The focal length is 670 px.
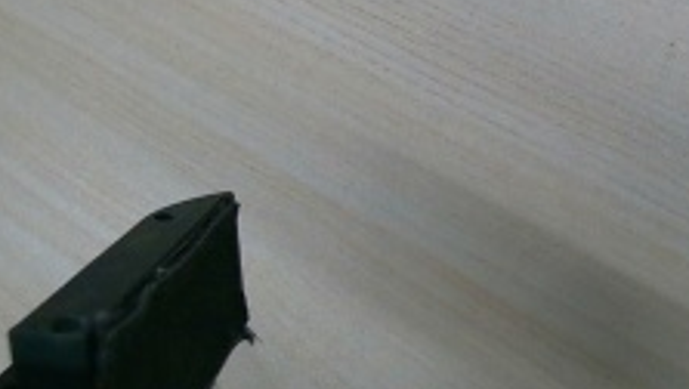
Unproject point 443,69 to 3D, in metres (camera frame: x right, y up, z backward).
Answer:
(0.022, 0.027, -0.145)

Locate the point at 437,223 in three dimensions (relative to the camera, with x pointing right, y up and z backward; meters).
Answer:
(0.020, -0.006, -0.143)

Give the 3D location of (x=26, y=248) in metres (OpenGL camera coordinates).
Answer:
(-0.074, -0.013, -0.173)

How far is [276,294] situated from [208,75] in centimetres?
5.3

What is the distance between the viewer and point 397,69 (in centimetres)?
14.9

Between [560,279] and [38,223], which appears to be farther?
[38,223]

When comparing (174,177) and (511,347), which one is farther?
(174,177)

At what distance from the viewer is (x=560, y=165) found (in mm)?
136

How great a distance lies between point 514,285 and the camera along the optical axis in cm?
13.7

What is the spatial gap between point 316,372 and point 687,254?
8.2 centimetres

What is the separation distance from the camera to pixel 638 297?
0.129 meters

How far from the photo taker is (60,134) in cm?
17.3

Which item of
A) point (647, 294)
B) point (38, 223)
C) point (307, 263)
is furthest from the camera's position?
point (38, 223)

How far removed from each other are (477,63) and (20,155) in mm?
113

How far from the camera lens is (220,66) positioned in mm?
162

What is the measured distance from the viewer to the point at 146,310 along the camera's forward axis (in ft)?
0.244

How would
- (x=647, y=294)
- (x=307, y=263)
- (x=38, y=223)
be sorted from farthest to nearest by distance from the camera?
(x=38, y=223) > (x=307, y=263) > (x=647, y=294)

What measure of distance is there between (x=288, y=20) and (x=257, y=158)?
1.29 inches

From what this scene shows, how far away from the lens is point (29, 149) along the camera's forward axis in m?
0.175

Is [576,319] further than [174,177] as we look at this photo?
No

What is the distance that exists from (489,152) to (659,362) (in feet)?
0.181

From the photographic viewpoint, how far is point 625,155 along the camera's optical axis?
132 mm

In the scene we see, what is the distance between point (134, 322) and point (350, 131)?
86 millimetres
